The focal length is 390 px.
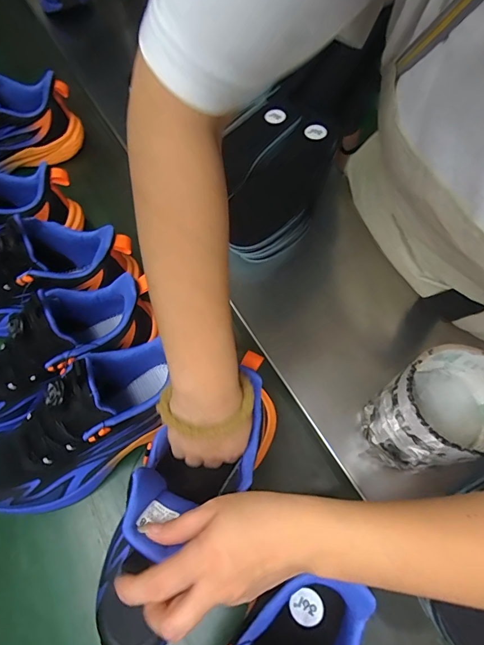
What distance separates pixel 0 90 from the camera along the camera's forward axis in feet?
1.82

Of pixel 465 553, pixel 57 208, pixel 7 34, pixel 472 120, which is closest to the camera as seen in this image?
pixel 472 120

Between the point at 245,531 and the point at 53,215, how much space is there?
0.46 meters

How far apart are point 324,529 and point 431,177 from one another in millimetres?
222

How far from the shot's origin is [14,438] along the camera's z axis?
0.38 metres

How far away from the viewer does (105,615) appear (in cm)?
32.5

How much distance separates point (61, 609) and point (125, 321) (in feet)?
0.94

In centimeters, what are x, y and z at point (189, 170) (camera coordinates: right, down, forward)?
(-3.2, -8.9, 22.6)

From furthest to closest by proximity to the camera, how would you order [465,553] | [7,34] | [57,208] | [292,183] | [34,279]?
[7,34]
[292,183]
[57,208]
[34,279]
[465,553]

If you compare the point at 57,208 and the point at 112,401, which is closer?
the point at 112,401

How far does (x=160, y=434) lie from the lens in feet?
1.08

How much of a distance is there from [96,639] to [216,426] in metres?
0.25

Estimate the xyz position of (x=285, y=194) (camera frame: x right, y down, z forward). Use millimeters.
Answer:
(56, -181, 569)

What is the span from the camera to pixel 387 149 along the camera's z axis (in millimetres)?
276

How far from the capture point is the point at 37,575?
37.7cm

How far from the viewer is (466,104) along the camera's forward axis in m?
0.21

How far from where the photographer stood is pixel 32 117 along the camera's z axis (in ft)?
1.78

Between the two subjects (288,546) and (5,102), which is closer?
(288,546)

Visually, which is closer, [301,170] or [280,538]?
[280,538]

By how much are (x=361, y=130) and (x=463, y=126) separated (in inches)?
14.52

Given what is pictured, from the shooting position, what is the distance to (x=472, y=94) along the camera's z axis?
0.20 meters

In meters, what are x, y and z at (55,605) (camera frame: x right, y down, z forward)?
(-0.183, 0.274, 0.367)

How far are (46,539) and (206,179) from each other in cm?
39.2
